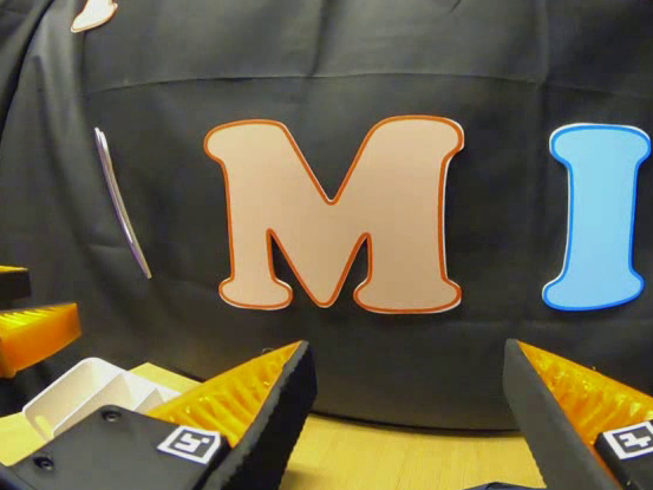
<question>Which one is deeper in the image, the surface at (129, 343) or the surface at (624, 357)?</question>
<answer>the surface at (129, 343)</answer>
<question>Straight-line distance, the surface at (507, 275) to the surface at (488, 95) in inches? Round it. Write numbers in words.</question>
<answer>eleven inches</answer>
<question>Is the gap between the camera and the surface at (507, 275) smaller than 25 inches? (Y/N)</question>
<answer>Y</answer>
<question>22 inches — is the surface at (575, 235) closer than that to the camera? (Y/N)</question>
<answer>Y</answer>
